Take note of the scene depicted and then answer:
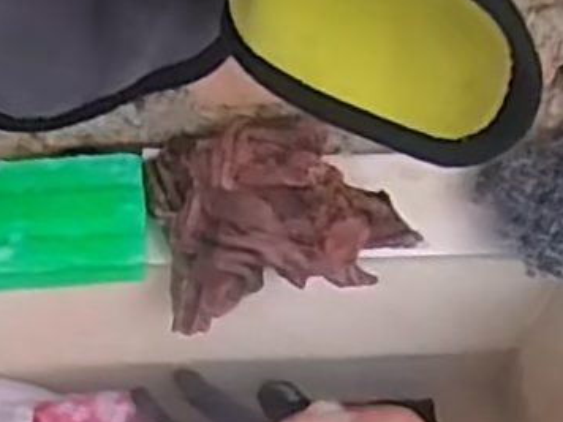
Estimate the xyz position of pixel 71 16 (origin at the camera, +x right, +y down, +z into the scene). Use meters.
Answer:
(-0.064, -0.059, 0.321)

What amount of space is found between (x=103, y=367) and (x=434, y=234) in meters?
0.218

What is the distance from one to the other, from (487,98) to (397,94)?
2.7 centimetres

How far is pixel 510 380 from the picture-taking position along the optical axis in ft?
2.132

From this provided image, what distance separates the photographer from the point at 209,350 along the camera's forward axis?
0.628 metres

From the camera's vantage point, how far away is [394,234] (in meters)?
0.559

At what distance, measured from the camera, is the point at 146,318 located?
24.44 inches

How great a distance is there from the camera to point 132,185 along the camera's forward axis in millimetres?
536

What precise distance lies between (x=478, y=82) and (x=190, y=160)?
10.61 inches

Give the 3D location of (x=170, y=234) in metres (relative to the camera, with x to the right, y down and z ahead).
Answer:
(-0.058, 0.013, 0.538)

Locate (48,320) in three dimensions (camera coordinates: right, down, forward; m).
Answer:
(-0.141, 0.066, 0.617)

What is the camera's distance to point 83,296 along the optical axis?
618mm

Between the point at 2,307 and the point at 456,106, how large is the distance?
0.390 meters

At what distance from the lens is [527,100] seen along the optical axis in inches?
10.99

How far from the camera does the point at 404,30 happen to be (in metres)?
0.299

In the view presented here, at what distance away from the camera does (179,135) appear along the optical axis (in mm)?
559
